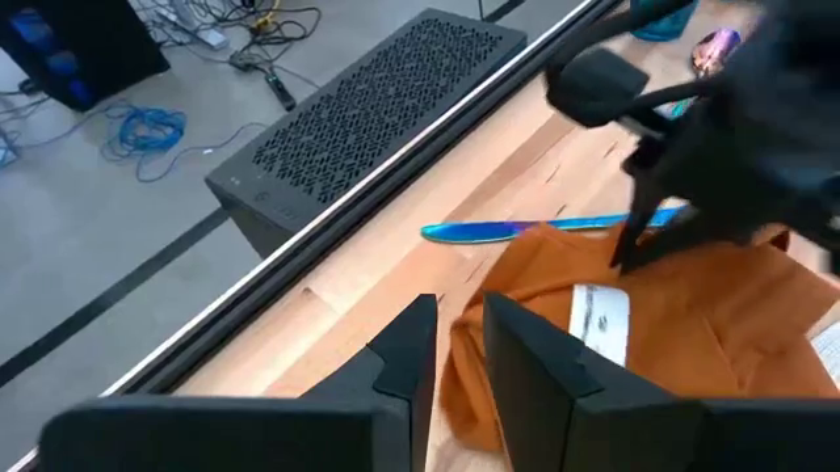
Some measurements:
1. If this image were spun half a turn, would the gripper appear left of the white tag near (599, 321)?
no
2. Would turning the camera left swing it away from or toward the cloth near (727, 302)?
away from
